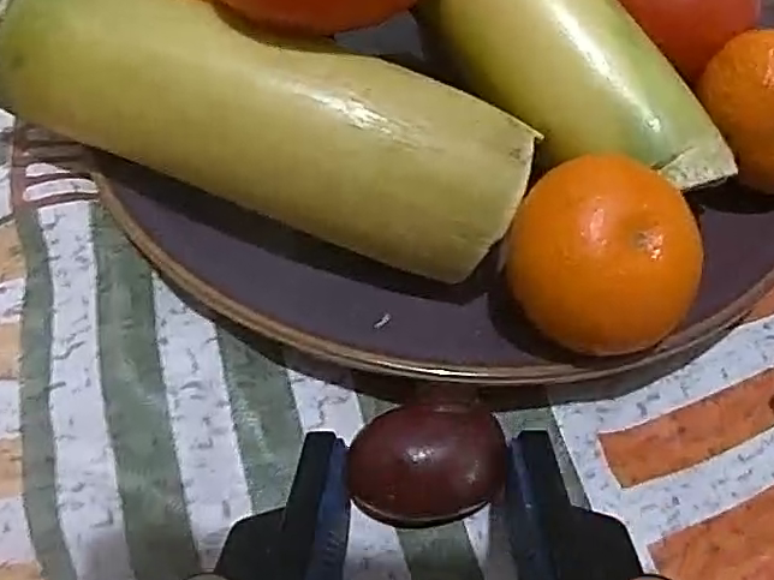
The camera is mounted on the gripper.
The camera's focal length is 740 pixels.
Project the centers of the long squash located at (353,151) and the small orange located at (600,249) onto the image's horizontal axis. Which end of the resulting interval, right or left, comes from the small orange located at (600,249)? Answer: Right.
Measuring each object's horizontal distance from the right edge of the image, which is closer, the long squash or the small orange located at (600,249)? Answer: The small orange.
